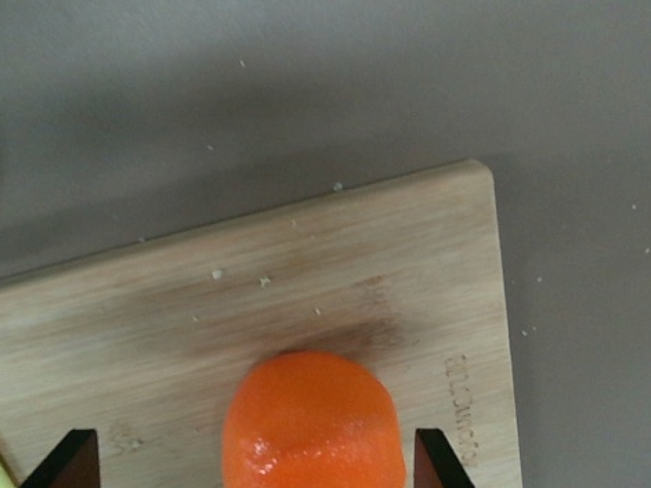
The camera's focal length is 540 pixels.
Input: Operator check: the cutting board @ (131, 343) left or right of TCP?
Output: It's left for the cutting board @ (131, 343).
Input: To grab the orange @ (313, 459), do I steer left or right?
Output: Right.
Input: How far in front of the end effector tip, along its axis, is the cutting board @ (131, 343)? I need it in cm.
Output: 5.8 centimetres from the fingertips.
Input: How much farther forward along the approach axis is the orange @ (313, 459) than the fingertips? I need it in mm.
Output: That'd be 17 millimetres.
